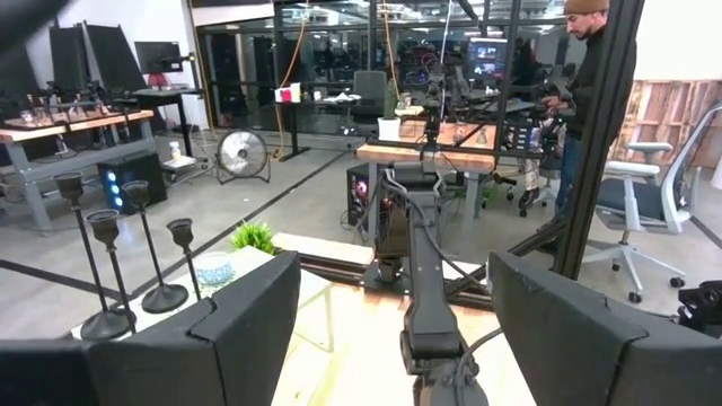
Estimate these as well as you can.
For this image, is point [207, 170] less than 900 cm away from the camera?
Yes
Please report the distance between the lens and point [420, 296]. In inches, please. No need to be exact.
About 19 in
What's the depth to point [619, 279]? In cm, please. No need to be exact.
About 211 cm
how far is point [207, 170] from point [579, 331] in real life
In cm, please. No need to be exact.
About 401 cm
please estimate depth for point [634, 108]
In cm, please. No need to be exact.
About 364 cm
